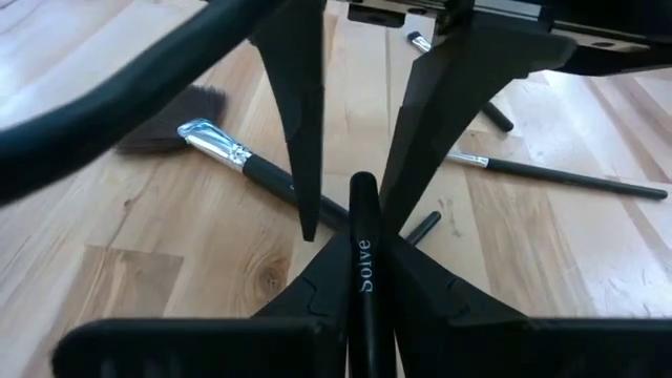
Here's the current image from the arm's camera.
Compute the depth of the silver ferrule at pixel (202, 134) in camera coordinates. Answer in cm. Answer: 17.8
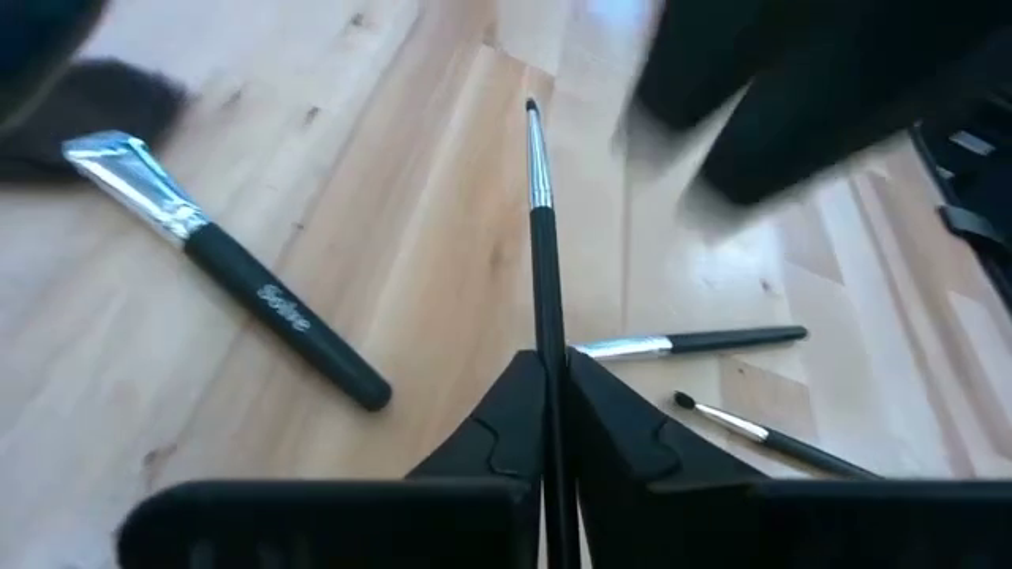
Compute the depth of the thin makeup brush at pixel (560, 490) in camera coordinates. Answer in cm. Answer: 8.7
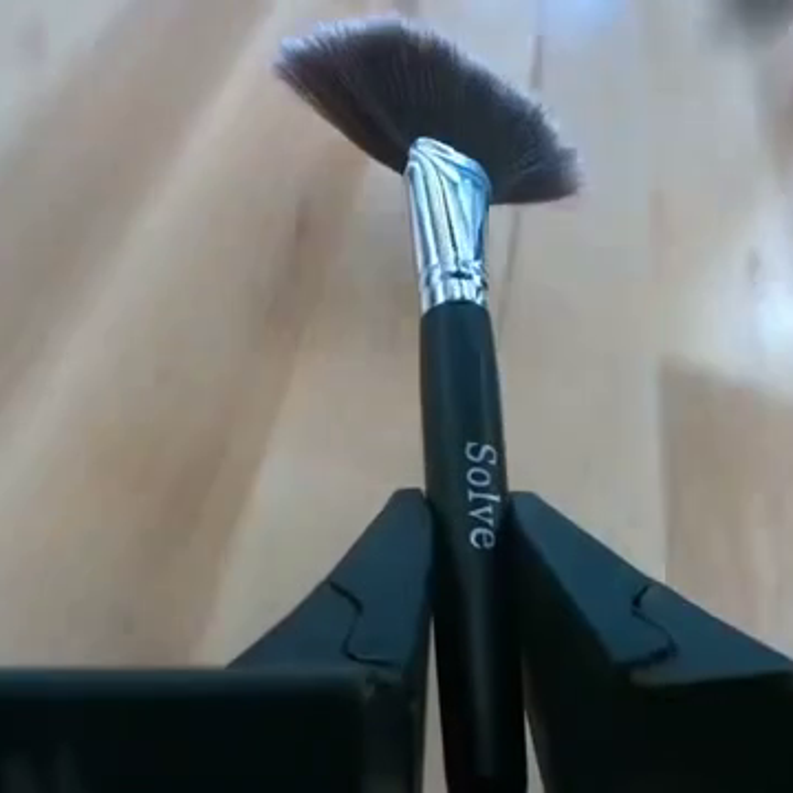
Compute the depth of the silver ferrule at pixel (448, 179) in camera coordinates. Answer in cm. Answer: 12.9
